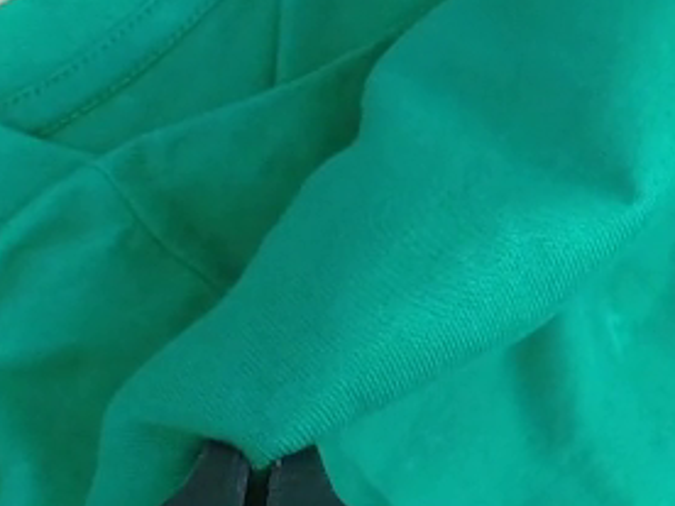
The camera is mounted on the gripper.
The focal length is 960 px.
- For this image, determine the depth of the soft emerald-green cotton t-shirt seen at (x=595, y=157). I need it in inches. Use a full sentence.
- The camera is separated from the soft emerald-green cotton t-shirt seen at (x=595, y=157) by 6 inches.
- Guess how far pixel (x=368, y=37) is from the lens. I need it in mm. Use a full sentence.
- In camera coordinates, pixel (x=368, y=37) has a depth of 214 millimetres.
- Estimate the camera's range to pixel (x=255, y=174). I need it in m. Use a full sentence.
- The depth of pixel (x=255, y=174) is 0.20 metres.
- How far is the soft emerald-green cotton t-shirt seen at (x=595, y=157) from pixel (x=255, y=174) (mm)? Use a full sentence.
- The straight-line distance between the soft emerald-green cotton t-shirt seen at (x=595, y=157) and pixel (x=255, y=174) is 79 millimetres.
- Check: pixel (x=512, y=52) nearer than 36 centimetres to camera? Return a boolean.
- True
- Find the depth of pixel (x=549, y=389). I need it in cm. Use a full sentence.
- In camera coordinates, pixel (x=549, y=389) has a depth of 23 centimetres.
